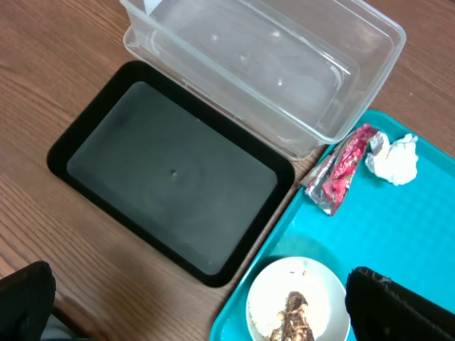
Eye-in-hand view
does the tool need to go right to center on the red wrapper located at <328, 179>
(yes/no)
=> yes
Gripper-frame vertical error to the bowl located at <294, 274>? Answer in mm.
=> It's 213mm down in the gripper's frame.
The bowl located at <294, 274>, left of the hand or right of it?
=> My answer: right.
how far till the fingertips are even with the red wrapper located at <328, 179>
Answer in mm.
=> Roughly 287mm.
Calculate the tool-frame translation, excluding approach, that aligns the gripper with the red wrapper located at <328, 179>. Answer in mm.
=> Move 166mm to the right and 115mm down.
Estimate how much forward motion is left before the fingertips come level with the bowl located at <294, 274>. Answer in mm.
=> Close to 218mm.
